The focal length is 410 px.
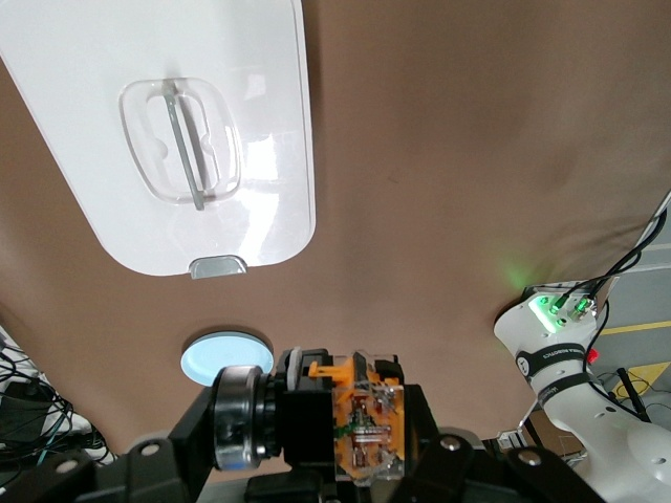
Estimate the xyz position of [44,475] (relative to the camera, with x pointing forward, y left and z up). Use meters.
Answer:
(0.099, 0.072, -0.055)

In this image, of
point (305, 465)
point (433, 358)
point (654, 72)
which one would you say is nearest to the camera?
point (305, 465)

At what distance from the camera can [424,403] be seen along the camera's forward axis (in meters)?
0.137

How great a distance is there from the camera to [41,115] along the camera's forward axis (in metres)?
0.349

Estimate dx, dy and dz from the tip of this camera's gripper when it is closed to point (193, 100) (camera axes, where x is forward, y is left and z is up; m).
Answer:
(0.195, 0.118, 0.196)

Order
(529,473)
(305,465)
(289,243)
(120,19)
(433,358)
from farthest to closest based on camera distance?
(433,358)
(289,243)
(120,19)
(305,465)
(529,473)

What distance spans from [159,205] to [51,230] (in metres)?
0.291

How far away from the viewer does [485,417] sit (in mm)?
1263

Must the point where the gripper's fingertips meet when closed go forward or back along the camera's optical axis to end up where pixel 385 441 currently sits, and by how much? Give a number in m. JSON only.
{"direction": "back", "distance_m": 0.031}

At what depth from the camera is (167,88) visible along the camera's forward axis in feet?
1.140

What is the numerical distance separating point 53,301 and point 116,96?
0.498 m

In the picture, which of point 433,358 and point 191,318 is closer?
point 191,318

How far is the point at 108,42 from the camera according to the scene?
0.318 metres

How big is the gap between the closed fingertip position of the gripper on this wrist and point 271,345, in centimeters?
71.5

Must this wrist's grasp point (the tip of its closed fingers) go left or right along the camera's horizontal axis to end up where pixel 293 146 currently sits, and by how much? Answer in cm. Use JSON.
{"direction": "left", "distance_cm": 3.3}

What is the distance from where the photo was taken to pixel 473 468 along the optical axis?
105mm

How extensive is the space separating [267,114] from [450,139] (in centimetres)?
31.4

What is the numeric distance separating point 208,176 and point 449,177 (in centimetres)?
37.9

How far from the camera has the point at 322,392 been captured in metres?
0.131

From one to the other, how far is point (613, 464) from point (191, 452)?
2.409ft

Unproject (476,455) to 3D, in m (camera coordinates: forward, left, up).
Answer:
(0.112, -0.038, -0.056)

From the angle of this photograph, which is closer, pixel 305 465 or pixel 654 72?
pixel 305 465

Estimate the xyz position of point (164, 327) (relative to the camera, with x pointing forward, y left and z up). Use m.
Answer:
(0.771, 0.331, -0.142)

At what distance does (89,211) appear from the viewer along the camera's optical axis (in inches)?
16.44

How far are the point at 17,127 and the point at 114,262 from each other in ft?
0.766

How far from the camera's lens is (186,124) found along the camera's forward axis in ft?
1.211

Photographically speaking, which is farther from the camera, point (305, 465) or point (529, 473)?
point (305, 465)
